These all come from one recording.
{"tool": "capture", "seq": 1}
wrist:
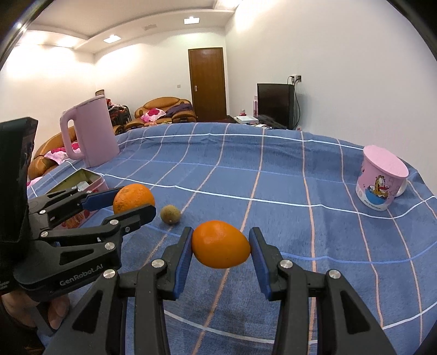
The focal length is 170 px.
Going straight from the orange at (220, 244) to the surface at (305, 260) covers 11 cm.
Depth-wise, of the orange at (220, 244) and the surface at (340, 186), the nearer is the orange at (220, 244).
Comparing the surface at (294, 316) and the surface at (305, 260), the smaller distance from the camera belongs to the surface at (294, 316).
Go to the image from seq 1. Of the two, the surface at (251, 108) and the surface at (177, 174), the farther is the surface at (251, 108).
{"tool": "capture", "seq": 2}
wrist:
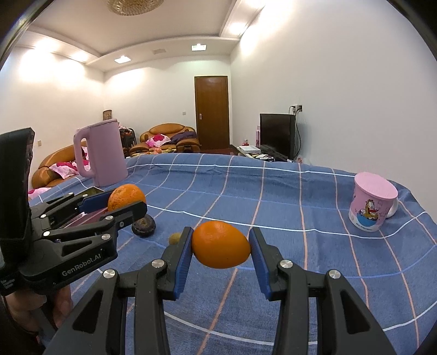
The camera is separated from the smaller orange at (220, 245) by 10 cm.
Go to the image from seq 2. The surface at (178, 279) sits 7 cm from the camera.
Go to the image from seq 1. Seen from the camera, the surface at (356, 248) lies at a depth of 15 cm.
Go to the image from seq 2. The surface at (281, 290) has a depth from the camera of 6 cm.
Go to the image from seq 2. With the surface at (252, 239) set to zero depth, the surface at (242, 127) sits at 330 cm.
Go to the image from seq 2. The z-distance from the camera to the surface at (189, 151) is 335 cm.
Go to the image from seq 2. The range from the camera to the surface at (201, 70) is 360 cm.
